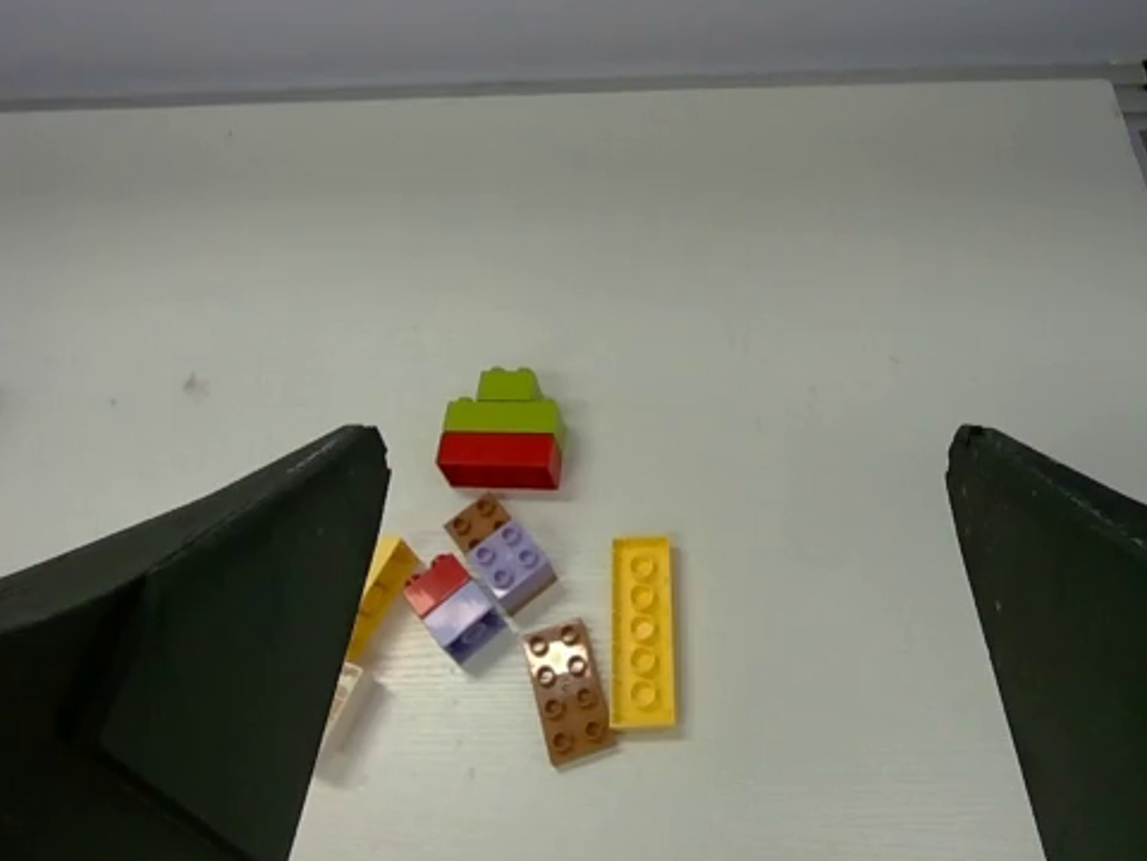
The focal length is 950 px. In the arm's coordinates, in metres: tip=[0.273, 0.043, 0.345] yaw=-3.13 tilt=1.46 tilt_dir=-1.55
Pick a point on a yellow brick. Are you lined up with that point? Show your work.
Yellow brick: pixel (639, 558)
Going straight down, the gripper lands at: (723, 787)
Gap right in the image ≈ -0.041 m
Gap up in the image ≈ 0.109 m
Image right, in the arm's axes = (cos(yaw), sin(yaw)) = (cos(-3.13), sin(-3.13)) = (-1.000, -0.012)
Image up, in the arm's axes = (-sin(yaw), cos(yaw)) = (0.012, -1.000)
Move = gap right * image right + gap up * image up = -0.041 * (-1.000, -0.012) + 0.109 * (0.012, -1.000) = (0.042, -0.109) m
Goal = tip + move = (0.273, 0.043) + (0.042, -0.109) = (0.315, -0.066) m
Length of the move = sqrt(0.042^2 + (-0.109)^2) = 0.117 m
Lined up (within 0.02 m)? 0.117 >= 0.02, so no
